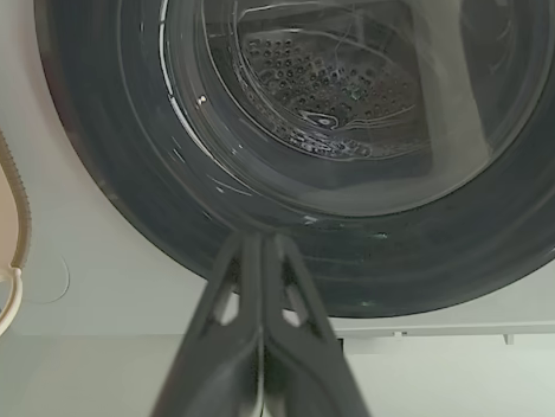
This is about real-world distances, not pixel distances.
### need distance the point at (42, 209) to the point at (46, 200)
Tell me briefly.
Roughly 1.2 centimetres.

### Give me the range from the camera to the point at (1, 148). Tell me briefly.
About 48.8 centimetres.

### camera to the point at (42, 209) distance pls
Tell me briefly.
Roughly 52.6 centimetres from the viewpoint.

### please estimate depth for the point at (511, 265)
Tell me briefly.
Estimated at 47.1 centimetres.

### distance camera the point at (46, 200)
Answer in a sentence.
It's roughly 52.1 centimetres from the lens.

### Say whether the point at (502, 243) is located less than 21 centimetres from the camera that shot this. True or false?
False

### Give the 3D distance separating the point at (502, 243) and the point at (386, 96). Tell me briefly.
About 15.3 centimetres, straight-line.

